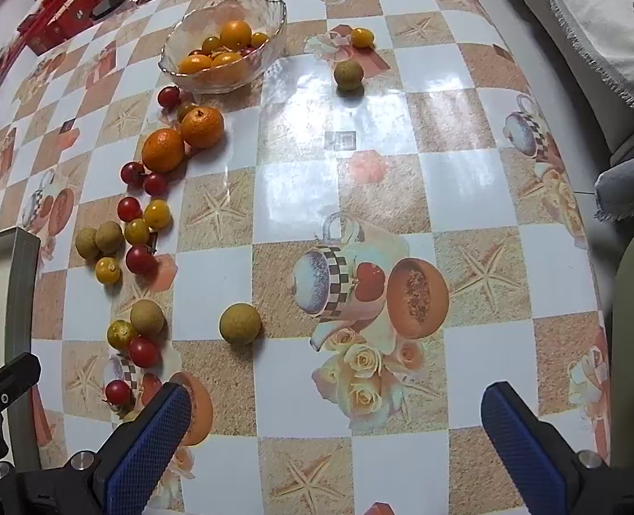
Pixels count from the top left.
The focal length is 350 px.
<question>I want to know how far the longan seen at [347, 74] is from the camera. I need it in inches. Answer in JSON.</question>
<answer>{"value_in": 10.3}</answer>
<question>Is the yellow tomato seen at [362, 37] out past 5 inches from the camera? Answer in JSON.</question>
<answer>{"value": true}</answer>
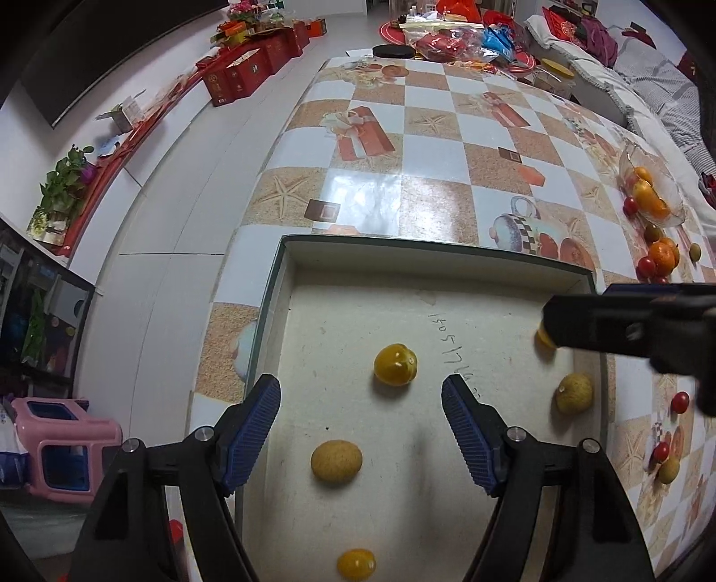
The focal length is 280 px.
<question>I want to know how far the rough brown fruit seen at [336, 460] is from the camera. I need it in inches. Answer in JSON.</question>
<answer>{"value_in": 4.8}</answer>
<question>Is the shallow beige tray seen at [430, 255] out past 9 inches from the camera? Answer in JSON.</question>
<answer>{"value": false}</answer>
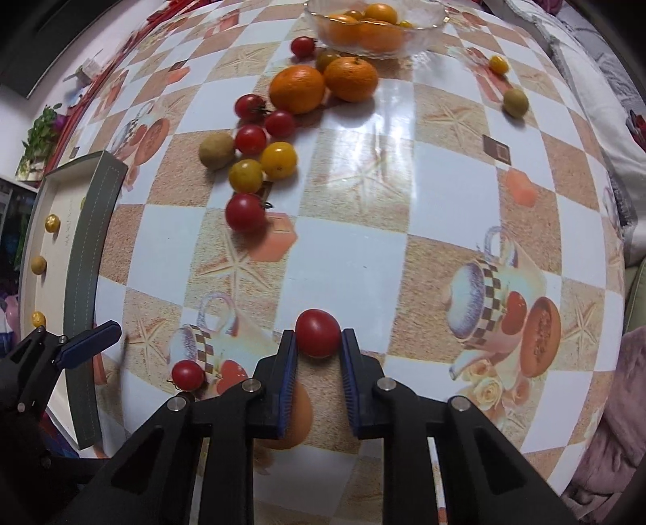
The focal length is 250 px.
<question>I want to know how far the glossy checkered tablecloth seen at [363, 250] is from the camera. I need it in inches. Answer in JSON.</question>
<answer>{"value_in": 5.2}</answer>
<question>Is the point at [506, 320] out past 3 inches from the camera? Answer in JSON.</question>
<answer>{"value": true}</answer>
